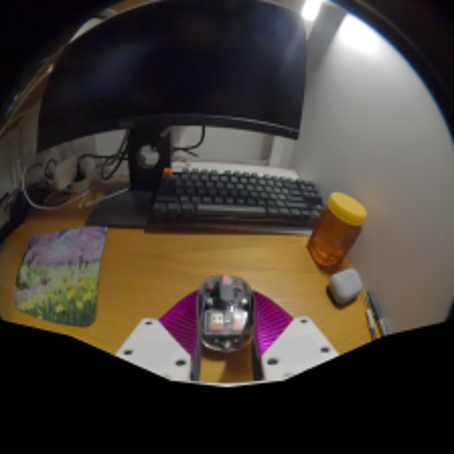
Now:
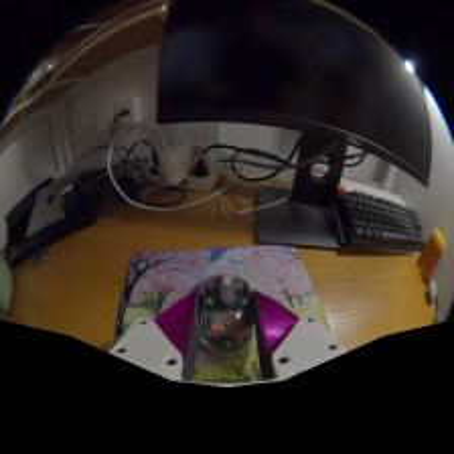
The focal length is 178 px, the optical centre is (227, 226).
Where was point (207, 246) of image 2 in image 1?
[60, 228]
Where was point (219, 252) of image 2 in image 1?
[63, 232]
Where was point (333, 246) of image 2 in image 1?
[141, 224]
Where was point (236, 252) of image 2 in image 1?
[71, 232]
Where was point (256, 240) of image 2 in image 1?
[86, 222]
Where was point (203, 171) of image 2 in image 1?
[81, 176]
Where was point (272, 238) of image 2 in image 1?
[94, 220]
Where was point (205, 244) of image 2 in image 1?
[60, 228]
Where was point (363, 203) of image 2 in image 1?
[189, 179]
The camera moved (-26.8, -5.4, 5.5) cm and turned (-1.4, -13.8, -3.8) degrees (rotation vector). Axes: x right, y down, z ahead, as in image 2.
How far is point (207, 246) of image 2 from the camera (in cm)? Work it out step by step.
Match in image 1: (60, 228)
Lens distortion: too large to triangulate
Depth ~ 28.1 cm
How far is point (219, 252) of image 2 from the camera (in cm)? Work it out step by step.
Match in image 1: (63, 232)
Lens distortion: too large to triangulate
Depth ~ 27.0 cm
